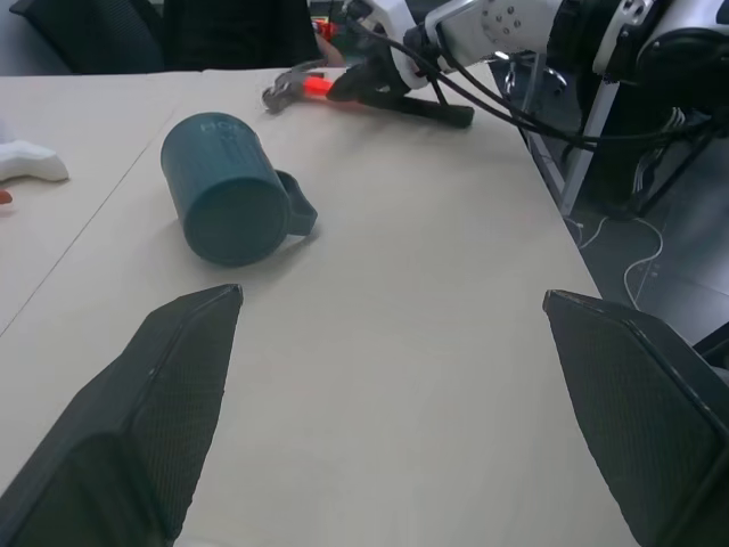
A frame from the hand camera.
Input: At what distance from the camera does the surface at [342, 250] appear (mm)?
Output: It's roughly 359 millimetres from the lens.
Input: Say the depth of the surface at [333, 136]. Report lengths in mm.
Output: 486 millimetres or so.
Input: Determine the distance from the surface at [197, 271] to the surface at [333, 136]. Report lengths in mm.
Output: Looks like 224 millimetres.
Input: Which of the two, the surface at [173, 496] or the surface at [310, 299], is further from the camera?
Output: The surface at [310, 299] is deeper.
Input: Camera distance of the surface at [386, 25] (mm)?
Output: Depth: 444 millimetres.
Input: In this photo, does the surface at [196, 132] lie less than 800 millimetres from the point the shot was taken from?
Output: Yes
